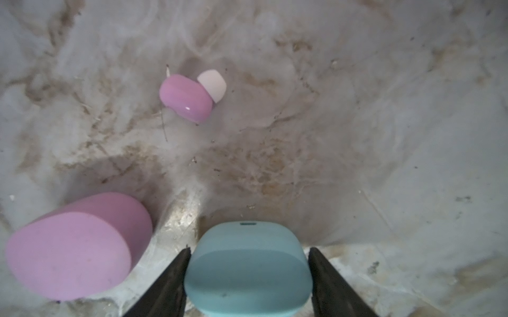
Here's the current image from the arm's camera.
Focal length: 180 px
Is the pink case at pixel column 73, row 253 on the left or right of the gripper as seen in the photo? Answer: left
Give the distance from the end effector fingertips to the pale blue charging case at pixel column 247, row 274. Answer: about 0.020 metres
